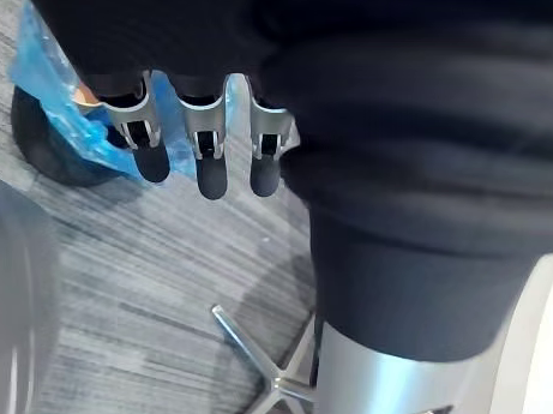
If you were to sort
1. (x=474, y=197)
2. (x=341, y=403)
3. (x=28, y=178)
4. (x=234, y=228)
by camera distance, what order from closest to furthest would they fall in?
(x=474, y=197), (x=341, y=403), (x=28, y=178), (x=234, y=228)

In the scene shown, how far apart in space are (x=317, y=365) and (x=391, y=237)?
0.043 metres

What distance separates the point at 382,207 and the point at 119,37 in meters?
0.065

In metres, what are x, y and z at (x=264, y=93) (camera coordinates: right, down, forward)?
(-0.002, -0.021, 0.068)

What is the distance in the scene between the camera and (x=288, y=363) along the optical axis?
815 mm

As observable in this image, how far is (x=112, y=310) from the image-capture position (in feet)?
1.997

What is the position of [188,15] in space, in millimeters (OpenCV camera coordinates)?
(-15, -33, 67)

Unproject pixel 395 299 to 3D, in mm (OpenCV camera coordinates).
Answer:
(20, 16, 61)

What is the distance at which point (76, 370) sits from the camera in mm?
565

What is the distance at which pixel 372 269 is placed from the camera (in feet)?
0.202

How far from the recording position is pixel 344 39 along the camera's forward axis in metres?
0.052

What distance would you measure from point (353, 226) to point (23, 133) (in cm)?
58.6

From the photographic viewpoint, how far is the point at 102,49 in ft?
0.278

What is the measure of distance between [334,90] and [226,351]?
0.777 meters

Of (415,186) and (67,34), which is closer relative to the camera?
(415,186)

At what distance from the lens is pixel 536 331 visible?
28.6 cm

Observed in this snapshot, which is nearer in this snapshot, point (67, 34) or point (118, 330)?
point (67, 34)

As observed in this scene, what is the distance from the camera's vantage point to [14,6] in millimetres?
550

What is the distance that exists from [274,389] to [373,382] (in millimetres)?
787

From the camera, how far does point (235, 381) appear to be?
759mm

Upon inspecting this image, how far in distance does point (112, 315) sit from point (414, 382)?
0.643 m

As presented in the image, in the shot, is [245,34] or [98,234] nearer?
[245,34]

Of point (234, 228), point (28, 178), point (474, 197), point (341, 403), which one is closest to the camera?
point (474, 197)
